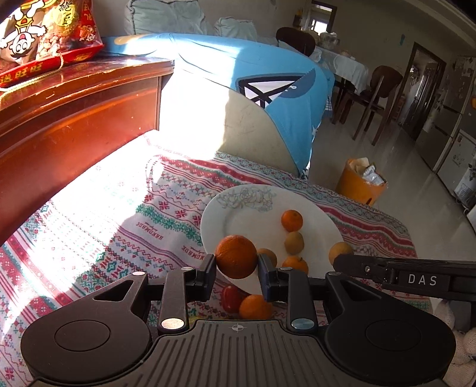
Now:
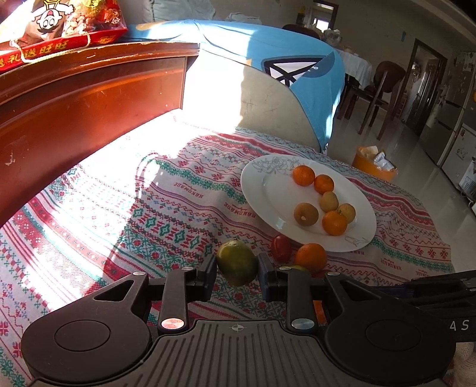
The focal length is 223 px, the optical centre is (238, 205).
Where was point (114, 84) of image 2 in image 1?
[79, 116]
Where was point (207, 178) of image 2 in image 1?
[169, 216]
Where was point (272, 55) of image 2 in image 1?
[247, 73]
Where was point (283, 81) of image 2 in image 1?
[258, 102]
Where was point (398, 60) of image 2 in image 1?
[397, 63]
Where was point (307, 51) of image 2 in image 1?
[285, 68]
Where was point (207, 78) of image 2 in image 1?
[182, 97]
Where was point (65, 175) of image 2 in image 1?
[38, 212]
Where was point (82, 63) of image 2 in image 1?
[42, 104]
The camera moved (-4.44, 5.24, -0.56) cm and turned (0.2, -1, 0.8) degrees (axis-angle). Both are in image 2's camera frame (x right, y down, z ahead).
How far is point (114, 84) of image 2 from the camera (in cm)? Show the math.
Match in image 1: (79, 116)
Lens distortion: too large to triangulate
Estimated depth ~ 25.0 cm
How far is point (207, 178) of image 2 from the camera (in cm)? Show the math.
Match in image 1: (169, 216)
Lens distortion: small
With the camera's turn undone = (169, 216) rotated by (-0.2, 1, -0.8) degrees = (173, 218)
Disparity in y = 218 - 178 = 40 px
Pixels from centre = 218 - 205 = 13 px
Depth = (focal length * move down - pixels from centre * move ahead) / disparity = (223 * 5.24 - 13 * (-0.56)) / 40 = (1168.52 - (-7.28)) / 40 = 1175.8 / 40 = 29.4 cm
